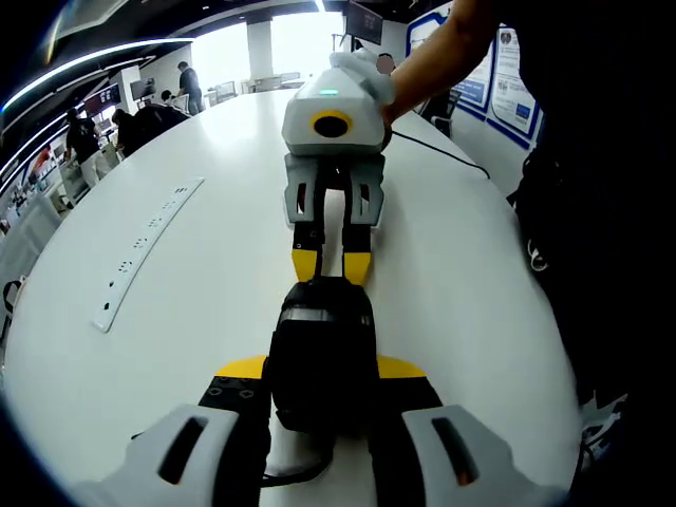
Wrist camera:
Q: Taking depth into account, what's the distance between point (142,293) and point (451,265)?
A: roughly 13.3 in
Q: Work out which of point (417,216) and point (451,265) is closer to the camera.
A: point (451,265)
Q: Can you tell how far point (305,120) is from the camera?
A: roughly 5.0 in
